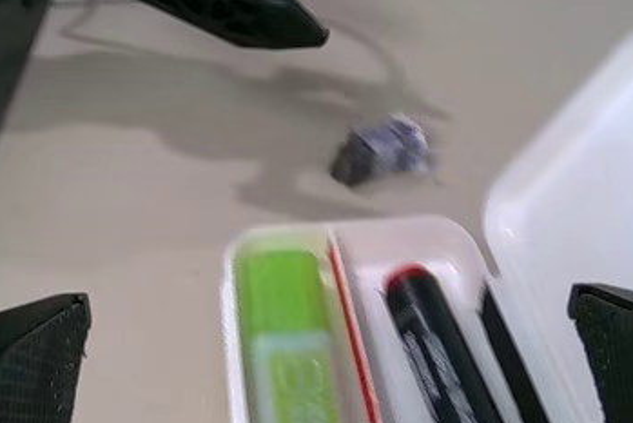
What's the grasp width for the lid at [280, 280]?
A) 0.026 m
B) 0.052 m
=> A)
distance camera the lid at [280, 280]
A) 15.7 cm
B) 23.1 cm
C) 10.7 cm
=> B)
